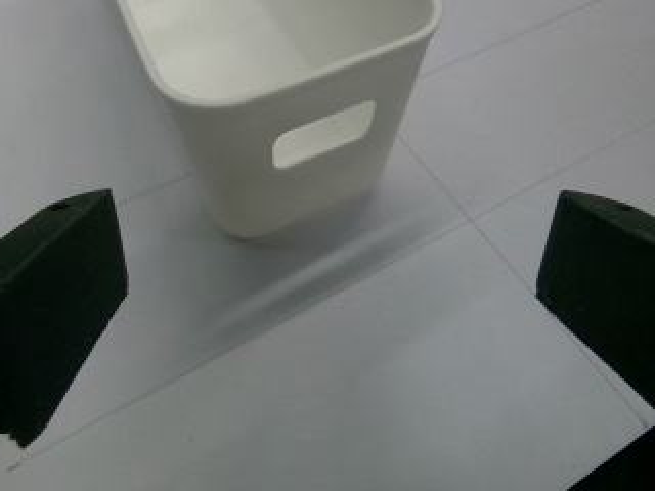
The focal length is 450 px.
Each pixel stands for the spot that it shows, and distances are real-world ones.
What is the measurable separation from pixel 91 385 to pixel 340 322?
0.11 m

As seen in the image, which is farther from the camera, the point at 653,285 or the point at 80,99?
the point at 80,99

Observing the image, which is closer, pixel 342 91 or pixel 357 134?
pixel 342 91

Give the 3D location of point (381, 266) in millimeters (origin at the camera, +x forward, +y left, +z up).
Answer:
(207, -25, -10)

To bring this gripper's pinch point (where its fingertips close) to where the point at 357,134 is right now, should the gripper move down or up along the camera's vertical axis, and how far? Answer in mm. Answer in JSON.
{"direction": "up", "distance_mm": 39}

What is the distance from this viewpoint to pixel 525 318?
19.8 centimetres

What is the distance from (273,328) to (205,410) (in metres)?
0.04

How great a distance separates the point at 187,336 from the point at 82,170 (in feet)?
0.36

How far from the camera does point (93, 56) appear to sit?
0.867 ft

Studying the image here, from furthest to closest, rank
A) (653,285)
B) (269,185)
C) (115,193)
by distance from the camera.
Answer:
(115,193) > (269,185) > (653,285)

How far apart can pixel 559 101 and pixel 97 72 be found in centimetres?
27.1

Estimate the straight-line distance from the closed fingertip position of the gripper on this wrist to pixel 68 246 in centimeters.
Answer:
5.6

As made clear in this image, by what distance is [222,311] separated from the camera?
0.19 metres

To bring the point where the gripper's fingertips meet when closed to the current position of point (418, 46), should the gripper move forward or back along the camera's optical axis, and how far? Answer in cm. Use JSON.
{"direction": "forward", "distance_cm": 3.5}

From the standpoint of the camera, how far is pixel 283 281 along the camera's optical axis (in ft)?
0.66

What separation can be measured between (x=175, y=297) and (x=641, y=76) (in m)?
0.29

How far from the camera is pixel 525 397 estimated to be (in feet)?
0.60

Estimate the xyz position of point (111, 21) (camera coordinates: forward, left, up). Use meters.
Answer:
(0.280, 0.141, 0.146)

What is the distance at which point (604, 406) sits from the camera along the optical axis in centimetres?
18.2

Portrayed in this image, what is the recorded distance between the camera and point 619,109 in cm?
25.8

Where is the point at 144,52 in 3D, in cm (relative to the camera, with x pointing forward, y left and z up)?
(13.1, 5.5, 5.8)

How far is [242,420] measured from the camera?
0.17 metres

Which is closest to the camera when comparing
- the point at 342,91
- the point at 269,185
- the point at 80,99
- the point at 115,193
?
the point at 342,91

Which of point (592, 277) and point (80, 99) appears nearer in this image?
point (592, 277)

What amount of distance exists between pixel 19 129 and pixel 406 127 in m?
0.21

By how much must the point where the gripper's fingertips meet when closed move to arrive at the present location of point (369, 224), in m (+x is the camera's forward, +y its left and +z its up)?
(0.109, -0.021, 0.006)

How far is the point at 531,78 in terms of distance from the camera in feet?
0.88
